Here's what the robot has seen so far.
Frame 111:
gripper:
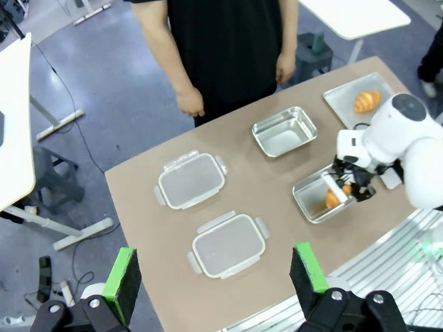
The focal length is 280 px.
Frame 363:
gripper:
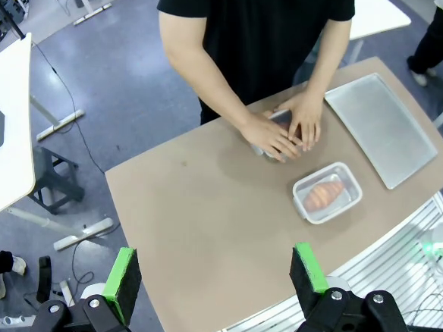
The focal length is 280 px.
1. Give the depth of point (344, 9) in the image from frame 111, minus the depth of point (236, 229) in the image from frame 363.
37.9 centimetres
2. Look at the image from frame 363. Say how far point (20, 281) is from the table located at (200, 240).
178.2 centimetres
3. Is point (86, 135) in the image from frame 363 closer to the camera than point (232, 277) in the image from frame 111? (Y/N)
N
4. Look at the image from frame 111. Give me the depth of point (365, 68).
98.2 centimetres
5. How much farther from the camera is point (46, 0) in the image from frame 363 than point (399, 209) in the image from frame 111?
246.0 centimetres
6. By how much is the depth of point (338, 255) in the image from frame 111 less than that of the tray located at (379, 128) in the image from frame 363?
15.3 centimetres
